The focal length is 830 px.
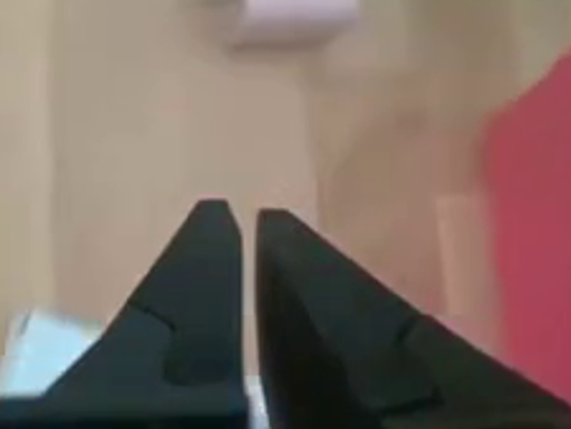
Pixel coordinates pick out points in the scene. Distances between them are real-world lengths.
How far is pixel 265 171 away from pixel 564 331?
0.111 metres

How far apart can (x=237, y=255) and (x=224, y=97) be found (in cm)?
20.8

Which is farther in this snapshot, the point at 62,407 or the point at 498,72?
the point at 498,72

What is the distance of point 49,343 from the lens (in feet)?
0.794

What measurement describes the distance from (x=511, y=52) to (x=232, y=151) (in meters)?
0.132

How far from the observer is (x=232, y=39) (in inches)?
11.39

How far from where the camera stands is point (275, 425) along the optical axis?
91mm

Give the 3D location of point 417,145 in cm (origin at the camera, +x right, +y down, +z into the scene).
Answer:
(4.9, -2.7, 31.9)

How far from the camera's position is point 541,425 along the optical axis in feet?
0.141

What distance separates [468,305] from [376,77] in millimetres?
91

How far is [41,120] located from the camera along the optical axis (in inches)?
10.43

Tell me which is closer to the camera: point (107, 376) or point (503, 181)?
point (107, 376)

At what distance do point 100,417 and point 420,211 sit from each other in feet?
0.931

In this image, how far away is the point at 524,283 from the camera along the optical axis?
1.005 feet

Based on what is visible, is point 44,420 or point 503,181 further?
point 503,181

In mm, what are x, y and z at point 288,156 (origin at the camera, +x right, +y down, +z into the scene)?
(0, -21, 297)

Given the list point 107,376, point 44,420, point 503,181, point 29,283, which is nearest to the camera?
point 44,420

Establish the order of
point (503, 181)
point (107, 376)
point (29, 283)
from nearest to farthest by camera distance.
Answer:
point (107, 376), point (29, 283), point (503, 181)

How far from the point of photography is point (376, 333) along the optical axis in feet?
0.243

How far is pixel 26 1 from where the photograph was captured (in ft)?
0.885

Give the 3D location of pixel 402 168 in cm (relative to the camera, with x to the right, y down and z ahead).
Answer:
(4.3, -1.8, 31.5)

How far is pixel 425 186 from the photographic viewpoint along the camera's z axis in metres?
0.317

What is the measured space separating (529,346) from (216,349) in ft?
0.832
